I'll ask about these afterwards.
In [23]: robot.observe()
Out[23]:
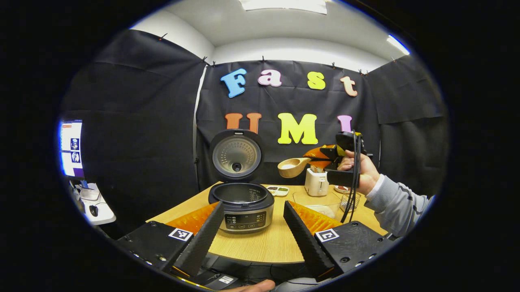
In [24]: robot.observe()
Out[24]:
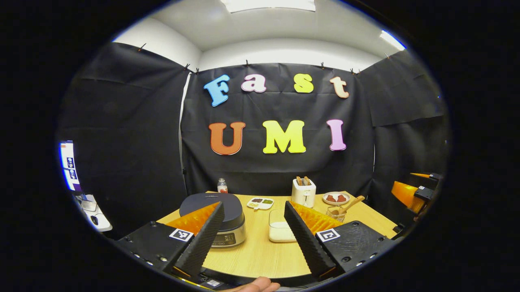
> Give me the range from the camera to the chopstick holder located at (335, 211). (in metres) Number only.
0.424
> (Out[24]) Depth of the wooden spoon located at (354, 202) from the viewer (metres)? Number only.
0.373
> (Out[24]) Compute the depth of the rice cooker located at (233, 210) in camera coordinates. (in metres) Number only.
0.369
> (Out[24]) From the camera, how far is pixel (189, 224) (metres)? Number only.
0.083
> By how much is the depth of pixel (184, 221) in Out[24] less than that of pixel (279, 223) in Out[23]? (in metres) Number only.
0.346
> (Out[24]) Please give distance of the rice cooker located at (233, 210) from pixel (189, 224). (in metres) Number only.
0.327
